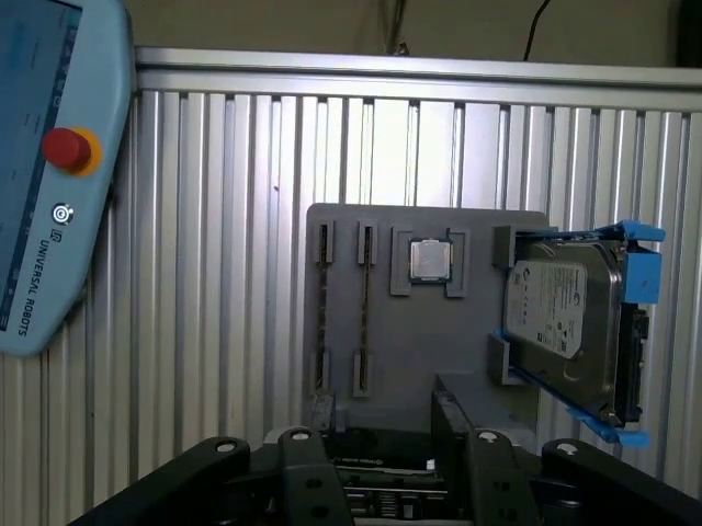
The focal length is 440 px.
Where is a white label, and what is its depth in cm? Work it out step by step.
Position in the image: (544, 315)
Edge pixels: (542, 348), (548, 261)
Size in pixels = sqrt((548 - 542)^2 + (348 - 261)^2) = 87 px
Physical size ≈ 6.0 cm
Distance from the camera = focal length * physical size / size in pixels = 440 * 6.0 / 87 = 30.3 cm
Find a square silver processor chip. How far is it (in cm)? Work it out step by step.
Position in the image: (430, 254)
Edge pixels: (431, 239), (431, 281)
Size in pixels = 281 - 239 = 42 px
Physical size ≈ 3.5 cm
Distance from the camera = focal length * physical size / size in pixels = 440 * 3.5 / 42 = 36.7 cm
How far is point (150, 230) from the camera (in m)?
0.373
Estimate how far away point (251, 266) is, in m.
0.376
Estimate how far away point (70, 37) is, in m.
0.327
